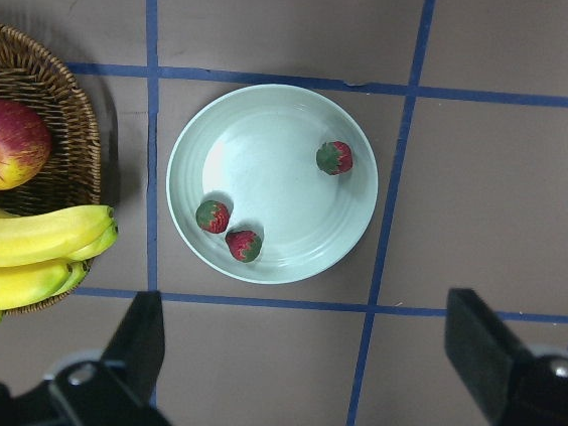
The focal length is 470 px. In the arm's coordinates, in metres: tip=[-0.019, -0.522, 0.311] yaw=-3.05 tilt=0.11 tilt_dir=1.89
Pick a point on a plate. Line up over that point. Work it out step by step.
Plate: at (243, 154)
Where the gripper would land: (280, 126)
Gap right in the picture ≈ -0.036 m
Gap up in the picture ≈ -0.026 m
Picture right, in the arm's axes = (cos(yaw), sin(yaw)) = (cos(-3.05), sin(-3.05)) = (-0.996, -0.091)
Picture up, in the arm's axes = (-sin(yaw), cos(yaw)) = (0.091, -0.996)
Move = gap right * picture right + gap up * picture up = -0.036 * (-0.996, -0.091) + (-0.026) * (0.091, -0.996) = (0.033, 0.029) m
Goal = tip + move = (-0.019, -0.522) + (0.033, 0.029) = (0.014, -0.493) m
Length of the move = sqrt(0.033^2 + 0.029^2) = 0.044 m
Lined up before the move (within 0.02 m)? 0.044 >= 0.02, so no
